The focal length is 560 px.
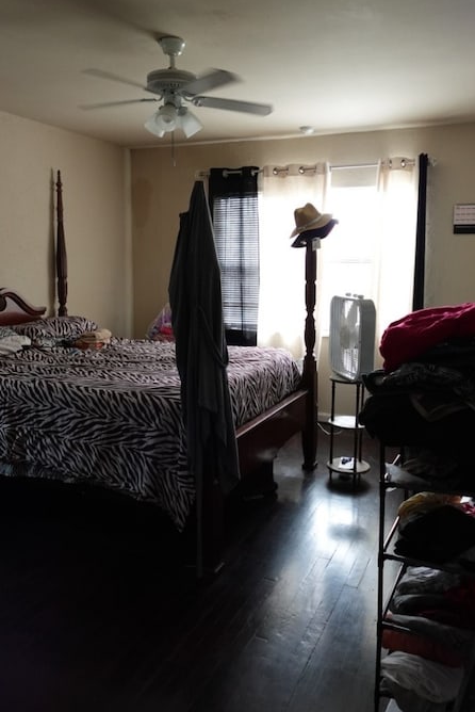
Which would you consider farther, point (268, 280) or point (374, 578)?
point (268, 280)

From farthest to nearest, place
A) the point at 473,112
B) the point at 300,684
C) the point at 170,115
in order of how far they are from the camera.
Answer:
the point at 473,112
the point at 170,115
the point at 300,684

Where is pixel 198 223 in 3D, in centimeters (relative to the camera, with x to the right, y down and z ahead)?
(-18, -62, 259)

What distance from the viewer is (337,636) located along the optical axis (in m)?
2.26

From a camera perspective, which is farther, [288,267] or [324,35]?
[288,267]

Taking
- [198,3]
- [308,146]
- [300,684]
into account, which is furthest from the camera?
[308,146]

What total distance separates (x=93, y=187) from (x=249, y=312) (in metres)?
1.95

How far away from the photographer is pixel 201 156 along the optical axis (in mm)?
5484

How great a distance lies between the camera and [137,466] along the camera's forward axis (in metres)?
2.80

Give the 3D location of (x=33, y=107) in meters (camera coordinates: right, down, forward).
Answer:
(-1.55, -1.90, 4.27)

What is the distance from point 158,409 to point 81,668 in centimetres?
113

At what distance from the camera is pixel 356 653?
84.8 inches

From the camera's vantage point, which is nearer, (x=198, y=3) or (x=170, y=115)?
(x=198, y=3)

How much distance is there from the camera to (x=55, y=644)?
2.21 meters

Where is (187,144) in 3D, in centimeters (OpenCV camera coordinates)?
(-49, -208, 548)

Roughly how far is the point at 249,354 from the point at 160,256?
2.26 m

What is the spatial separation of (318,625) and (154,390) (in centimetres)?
134

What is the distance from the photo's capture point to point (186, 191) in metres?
5.59

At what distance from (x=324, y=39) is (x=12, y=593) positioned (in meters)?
3.04

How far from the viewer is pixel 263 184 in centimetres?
515

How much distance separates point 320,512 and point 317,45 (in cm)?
262

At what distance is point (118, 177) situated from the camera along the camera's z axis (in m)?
5.78

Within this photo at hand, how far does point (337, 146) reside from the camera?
16.2ft
